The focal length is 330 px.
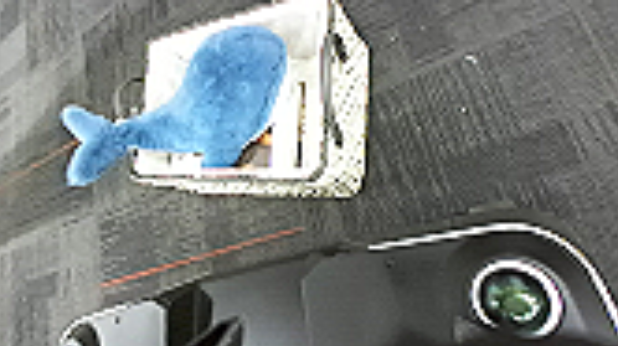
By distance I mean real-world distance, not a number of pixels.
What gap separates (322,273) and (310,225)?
1.007 ft

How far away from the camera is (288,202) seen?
2.127 feet

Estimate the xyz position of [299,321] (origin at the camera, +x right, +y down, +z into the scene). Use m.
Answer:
(-0.010, 0.162, 0.350)

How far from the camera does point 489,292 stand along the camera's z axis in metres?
0.239

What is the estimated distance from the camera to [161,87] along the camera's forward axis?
0.629m

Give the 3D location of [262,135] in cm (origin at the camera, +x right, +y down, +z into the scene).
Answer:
(-8.1, -6.5, 56.4)

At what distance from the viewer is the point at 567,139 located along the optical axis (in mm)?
471

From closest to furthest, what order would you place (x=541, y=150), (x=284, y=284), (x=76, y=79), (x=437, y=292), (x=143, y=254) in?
(x=437, y=292) < (x=284, y=284) < (x=541, y=150) < (x=143, y=254) < (x=76, y=79)

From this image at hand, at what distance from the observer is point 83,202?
925 millimetres

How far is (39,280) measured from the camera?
0.965 meters

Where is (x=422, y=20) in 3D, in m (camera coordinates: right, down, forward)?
(0.203, -0.274, 0.590)

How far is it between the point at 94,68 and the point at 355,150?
911mm

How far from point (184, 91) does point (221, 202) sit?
0.292 meters

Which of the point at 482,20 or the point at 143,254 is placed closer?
the point at 482,20

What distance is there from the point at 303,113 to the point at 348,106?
97 millimetres

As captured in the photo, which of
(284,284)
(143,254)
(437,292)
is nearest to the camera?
(437,292)

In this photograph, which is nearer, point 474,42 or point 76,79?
point 474,42

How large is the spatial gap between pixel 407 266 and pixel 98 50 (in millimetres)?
1130

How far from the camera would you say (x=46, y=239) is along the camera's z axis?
38.50 inches

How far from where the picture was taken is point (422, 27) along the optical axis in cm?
58.8

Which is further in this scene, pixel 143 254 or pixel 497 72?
pixel 143 254

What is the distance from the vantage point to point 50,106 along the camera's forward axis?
1.074 metres

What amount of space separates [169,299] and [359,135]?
38.3cm
